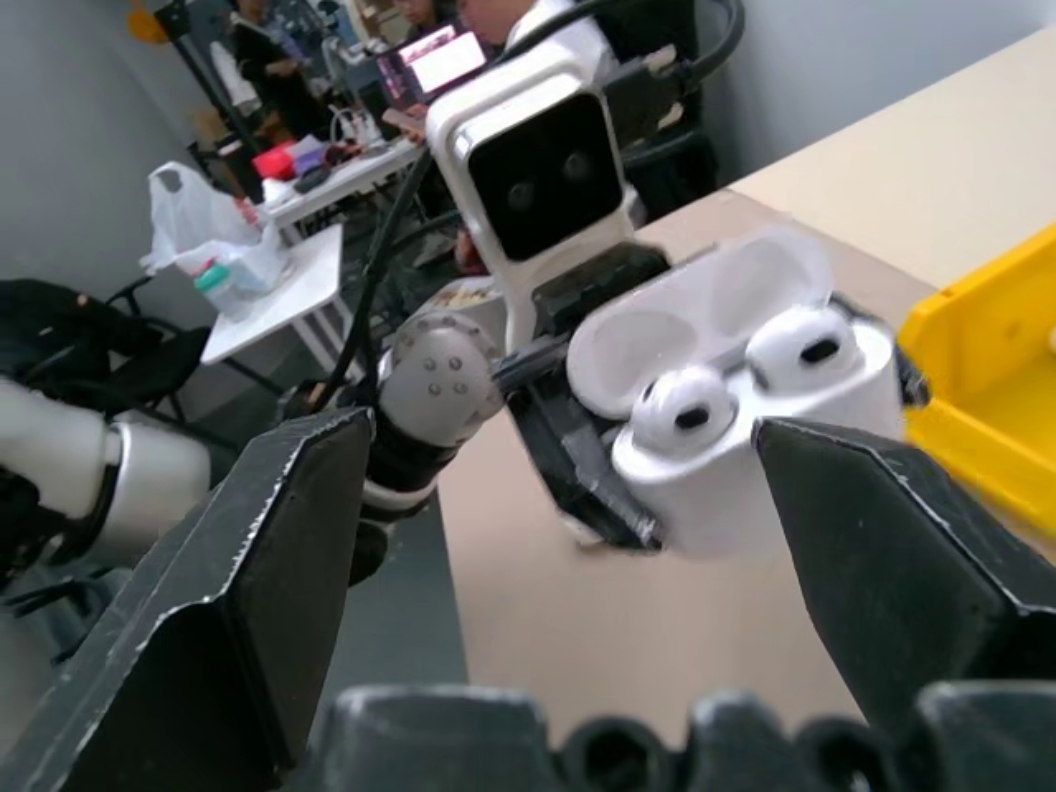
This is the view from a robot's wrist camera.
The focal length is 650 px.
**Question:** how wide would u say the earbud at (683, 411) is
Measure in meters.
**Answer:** 0.018 m.

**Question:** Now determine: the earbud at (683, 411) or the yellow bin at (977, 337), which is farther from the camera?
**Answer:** The yellow bin.

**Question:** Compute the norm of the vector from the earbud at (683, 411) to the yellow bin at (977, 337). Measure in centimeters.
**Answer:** 30.7 cm.

